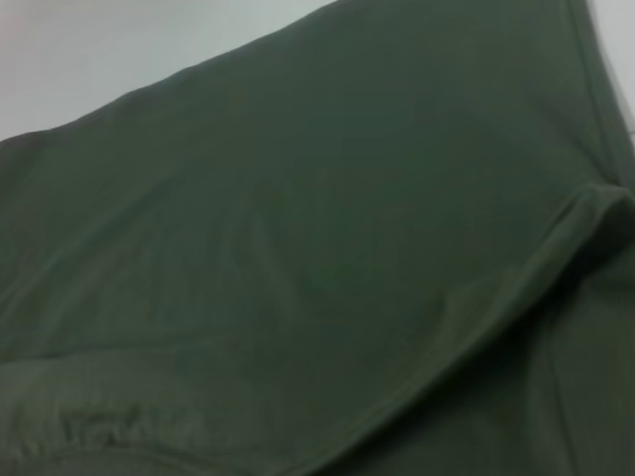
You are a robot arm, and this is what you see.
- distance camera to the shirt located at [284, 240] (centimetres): 38.5
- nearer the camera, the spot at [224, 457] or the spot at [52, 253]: spot at [224, 457]
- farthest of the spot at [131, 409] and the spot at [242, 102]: spot at [242, 102]
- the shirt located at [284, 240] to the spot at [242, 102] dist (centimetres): 15.5
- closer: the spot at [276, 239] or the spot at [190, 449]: spot at [190, 449]
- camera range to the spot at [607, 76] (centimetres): 35.6
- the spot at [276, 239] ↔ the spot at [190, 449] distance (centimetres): 11.9
